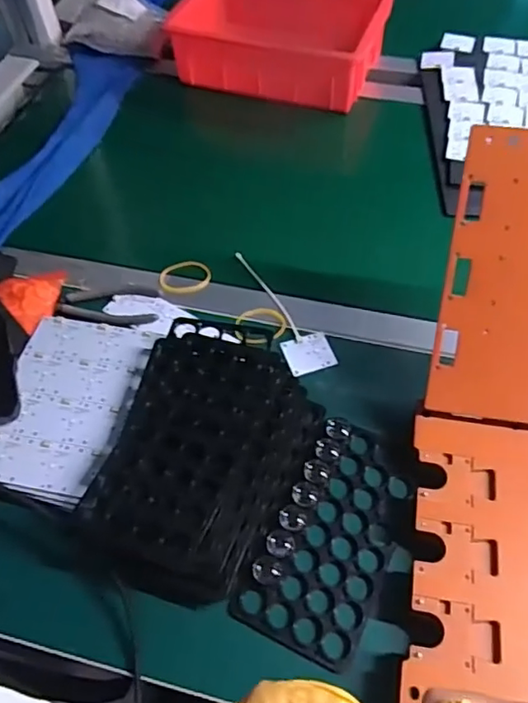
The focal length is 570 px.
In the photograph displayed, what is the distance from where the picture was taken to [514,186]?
0.443m

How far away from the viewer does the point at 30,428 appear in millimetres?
516

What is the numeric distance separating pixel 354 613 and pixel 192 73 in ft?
2.458

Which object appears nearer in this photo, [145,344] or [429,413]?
[429,413]

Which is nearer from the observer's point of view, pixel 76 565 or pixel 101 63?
pixel 76 565

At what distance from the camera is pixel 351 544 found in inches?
18.59

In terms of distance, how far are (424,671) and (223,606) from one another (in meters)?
0.159

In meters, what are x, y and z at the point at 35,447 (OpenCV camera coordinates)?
(-0.199, 0.085, 0.506)

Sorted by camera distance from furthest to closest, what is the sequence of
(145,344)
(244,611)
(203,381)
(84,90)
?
(84,90)
(145,344)
(203,381)
(244,611)

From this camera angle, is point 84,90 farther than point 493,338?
Yes

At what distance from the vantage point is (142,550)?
1.400ft

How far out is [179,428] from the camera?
475 mm

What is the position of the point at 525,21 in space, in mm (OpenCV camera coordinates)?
(536, -676, 1181)

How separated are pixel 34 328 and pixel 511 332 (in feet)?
1.486

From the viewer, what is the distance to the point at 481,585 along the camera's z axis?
0.421m

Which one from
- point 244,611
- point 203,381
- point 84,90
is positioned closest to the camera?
point 244,611

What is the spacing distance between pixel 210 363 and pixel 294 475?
0.126m

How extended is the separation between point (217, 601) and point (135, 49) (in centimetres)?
82.8

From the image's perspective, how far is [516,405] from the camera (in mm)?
484

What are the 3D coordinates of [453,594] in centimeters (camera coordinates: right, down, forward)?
(14.1, 18.2, 41.8)

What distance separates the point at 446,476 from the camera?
1.544 ft

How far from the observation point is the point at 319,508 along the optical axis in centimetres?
49.0

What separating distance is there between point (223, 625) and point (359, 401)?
9.23 inches
